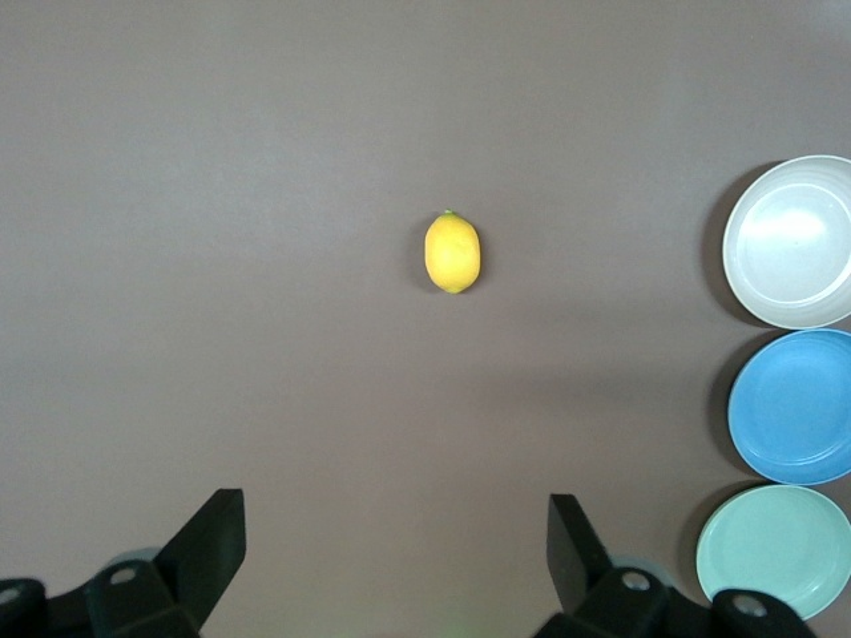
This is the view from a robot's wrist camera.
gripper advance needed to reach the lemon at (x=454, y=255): 408 mm
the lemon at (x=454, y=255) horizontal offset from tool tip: Right 36 mm
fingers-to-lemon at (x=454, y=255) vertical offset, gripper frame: Up 102 mm
